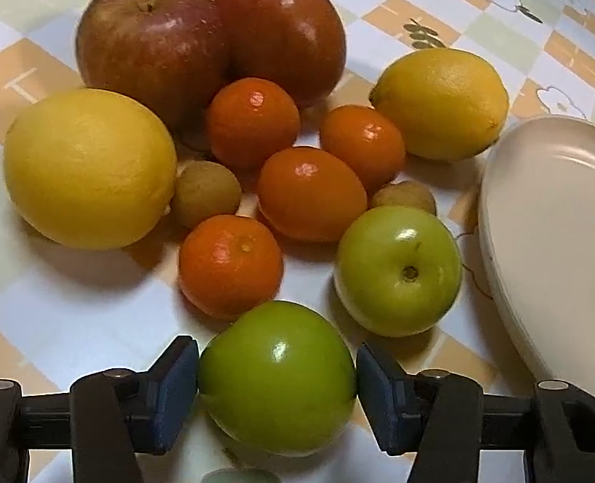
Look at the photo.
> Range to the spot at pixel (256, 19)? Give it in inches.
8.7 inches
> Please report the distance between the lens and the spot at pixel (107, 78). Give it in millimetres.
192 millimetres
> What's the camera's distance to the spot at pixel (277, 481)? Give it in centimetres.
17.0 centimetres
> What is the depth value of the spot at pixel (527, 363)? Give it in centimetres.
20.5 centimetres
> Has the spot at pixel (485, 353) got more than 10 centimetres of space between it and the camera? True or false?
true
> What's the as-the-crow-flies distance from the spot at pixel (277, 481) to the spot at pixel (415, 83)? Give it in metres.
0.175 metres
